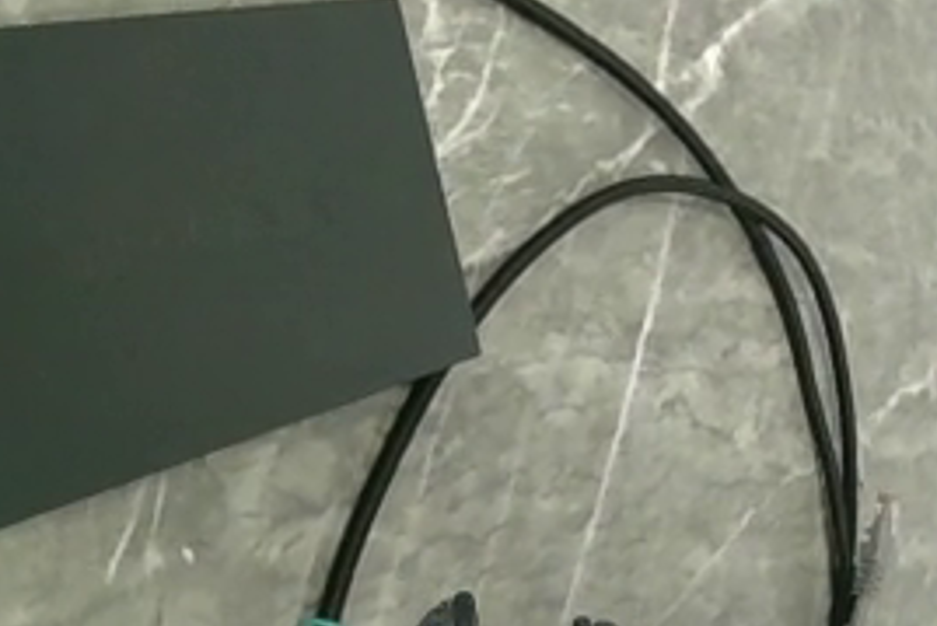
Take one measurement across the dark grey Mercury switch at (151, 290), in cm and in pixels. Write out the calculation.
Actual size ≈ 9.8 cm
Edge pixels: (60, 24), (207, 451)
Size in pixels = √((207 - 60)² + (451 - 24)²) = 452 px
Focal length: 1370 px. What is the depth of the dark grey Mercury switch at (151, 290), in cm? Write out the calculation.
Distance from the camera = focal length × actual size / size in pixels = 1370 × 9.8 / 452 = 29.7 cm
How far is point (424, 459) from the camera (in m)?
0.40
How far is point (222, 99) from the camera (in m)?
0.32
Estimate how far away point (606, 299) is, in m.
0.47
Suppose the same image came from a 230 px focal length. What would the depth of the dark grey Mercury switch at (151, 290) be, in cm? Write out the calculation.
Distance from the camera = focal length × actual size / size in pixels = 230 × 9.8 / 452 = 5.0 cm
